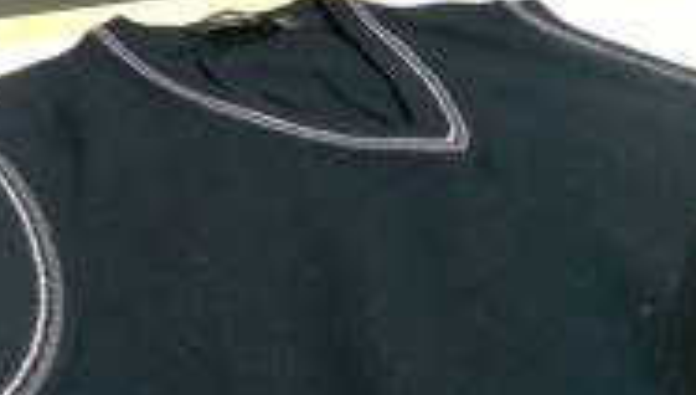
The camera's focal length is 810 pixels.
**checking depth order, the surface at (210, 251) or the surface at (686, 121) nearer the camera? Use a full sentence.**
In this photo, of the surface at (210, 251) and the surface at (686, 121), the one closer to the camera is the surface at (210, 251).

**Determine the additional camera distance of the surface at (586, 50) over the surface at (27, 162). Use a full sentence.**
The depth of the surface at (586, 50) minus the depth of the surface at (27, 162) comes out to 184 millimeters.

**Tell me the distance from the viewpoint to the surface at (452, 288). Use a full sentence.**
The depth of the surface at (452, 288) is 261 millimeters.

